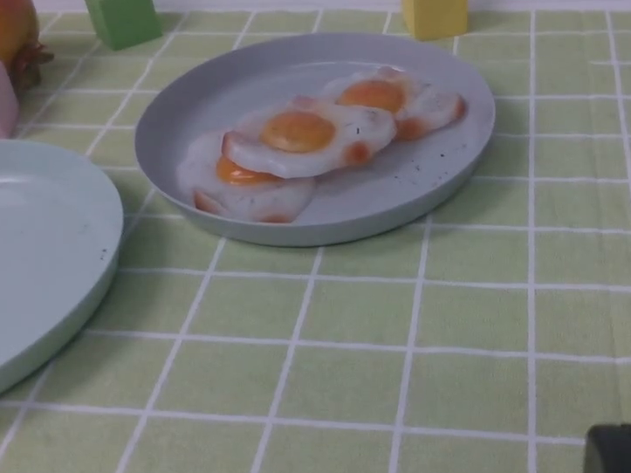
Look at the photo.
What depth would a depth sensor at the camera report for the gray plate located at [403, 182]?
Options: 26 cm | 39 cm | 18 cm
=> 39 cm
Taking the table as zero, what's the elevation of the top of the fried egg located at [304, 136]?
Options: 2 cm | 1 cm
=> 2 cm
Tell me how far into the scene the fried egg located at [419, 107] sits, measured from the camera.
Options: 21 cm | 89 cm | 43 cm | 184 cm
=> 43 cm
